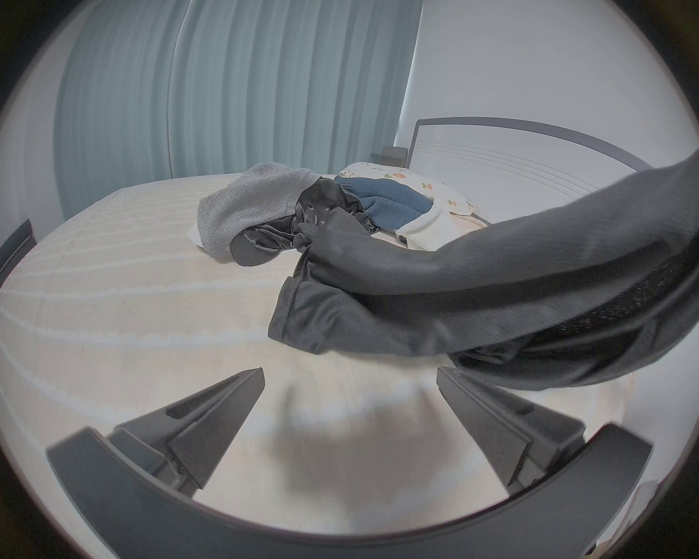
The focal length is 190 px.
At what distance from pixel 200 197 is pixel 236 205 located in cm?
43.6

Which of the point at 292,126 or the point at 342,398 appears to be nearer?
the point at 342,398

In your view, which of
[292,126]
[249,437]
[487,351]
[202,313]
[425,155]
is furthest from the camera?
[292,126]

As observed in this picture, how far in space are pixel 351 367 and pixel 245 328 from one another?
0.105 metres

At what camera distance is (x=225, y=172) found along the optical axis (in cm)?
110.3

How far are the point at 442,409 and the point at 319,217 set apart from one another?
322 millimetres

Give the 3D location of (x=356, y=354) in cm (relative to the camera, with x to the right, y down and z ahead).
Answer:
(0.8, 6.8, 16.2)

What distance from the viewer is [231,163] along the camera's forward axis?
3.537 ft

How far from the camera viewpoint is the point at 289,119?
101.5 cm

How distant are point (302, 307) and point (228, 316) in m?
0.082

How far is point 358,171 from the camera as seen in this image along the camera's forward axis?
34.81 inches

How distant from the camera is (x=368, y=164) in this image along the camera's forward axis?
0.933 m

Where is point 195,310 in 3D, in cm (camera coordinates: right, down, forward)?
(-16.2, 3.4, 16.4)

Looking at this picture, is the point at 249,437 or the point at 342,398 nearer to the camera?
the point at 249,437

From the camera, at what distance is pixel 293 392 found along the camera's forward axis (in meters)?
0.126

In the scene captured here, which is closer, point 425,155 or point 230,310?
point 230,310

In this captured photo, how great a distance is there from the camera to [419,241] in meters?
0.324

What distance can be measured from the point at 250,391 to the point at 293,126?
4.958ft

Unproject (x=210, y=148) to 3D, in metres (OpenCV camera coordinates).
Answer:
(-0.965, -0.911, 0.962)

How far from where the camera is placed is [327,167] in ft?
4.304

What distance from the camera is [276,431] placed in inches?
3.96

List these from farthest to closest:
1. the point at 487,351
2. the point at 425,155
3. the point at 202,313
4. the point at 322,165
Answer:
the point at 322,165 → the point at 425,155 → the point at 202,313 → the point at 487,351

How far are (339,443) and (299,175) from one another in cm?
32.8
